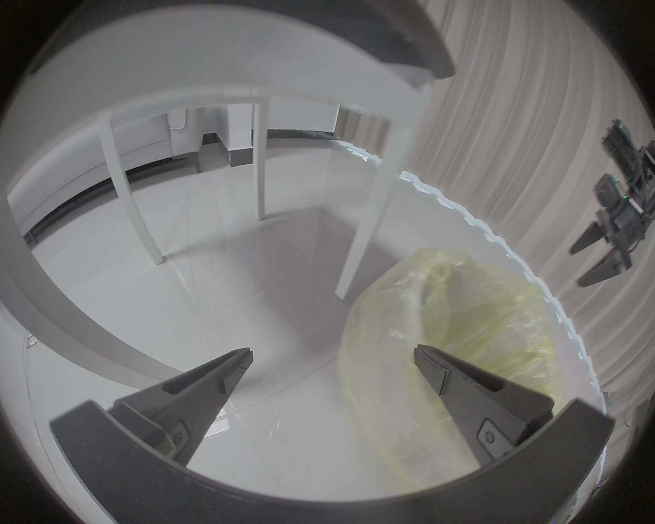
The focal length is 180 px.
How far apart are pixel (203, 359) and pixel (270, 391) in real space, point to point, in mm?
Around 138 mm.
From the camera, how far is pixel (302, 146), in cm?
The camera is 133.9 cm from pixel (302, 146).
